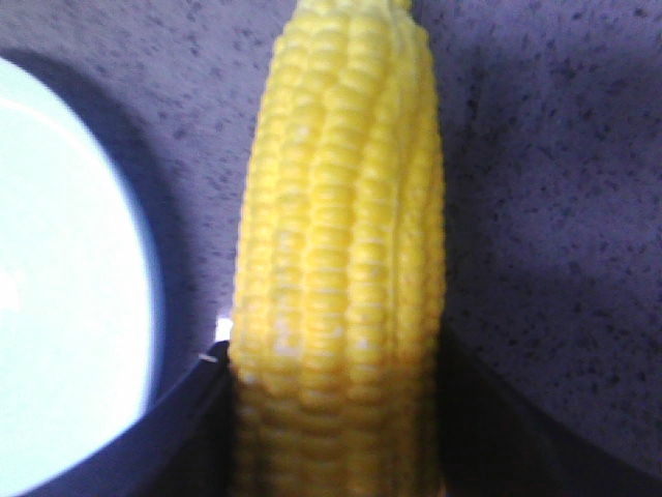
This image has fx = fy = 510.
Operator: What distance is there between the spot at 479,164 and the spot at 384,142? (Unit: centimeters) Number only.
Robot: 6.3
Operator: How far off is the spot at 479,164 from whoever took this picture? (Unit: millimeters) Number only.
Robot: 149
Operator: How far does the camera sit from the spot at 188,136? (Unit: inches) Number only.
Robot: 6.7
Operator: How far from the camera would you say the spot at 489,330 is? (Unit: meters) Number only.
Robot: 0.147
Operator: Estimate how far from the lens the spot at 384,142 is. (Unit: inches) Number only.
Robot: 3.8
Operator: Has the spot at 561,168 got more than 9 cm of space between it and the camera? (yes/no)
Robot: yes
